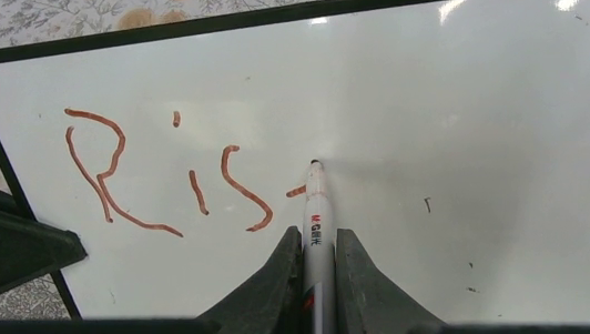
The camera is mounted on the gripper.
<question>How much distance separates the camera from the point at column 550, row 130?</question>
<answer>175 millimeters</answer>
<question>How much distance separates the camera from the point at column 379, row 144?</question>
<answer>192 millimeters</answer>
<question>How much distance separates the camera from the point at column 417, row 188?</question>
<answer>197 millimeters</answer>
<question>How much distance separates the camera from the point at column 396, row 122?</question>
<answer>186 millimeters</answer>
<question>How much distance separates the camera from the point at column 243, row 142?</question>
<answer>200 millimeters</answer>
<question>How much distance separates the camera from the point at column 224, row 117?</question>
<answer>197 millimeters</answer>
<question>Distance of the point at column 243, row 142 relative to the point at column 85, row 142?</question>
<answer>71 millimeters</answer>
